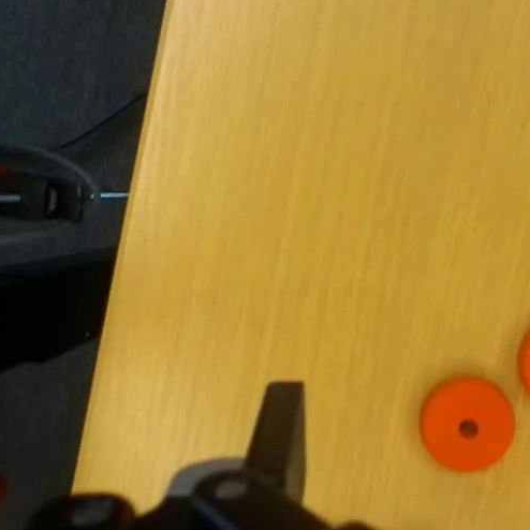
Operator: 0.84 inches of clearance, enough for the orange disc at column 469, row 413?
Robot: no
